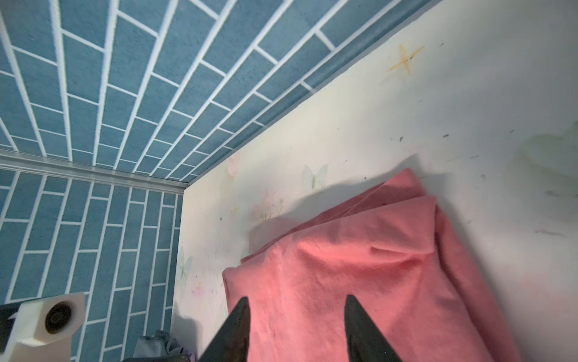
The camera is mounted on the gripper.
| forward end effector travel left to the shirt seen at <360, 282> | 4 centimeters. |
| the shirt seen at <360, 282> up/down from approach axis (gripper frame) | Down by 4 centimeters. |
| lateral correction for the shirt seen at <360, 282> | Right. |
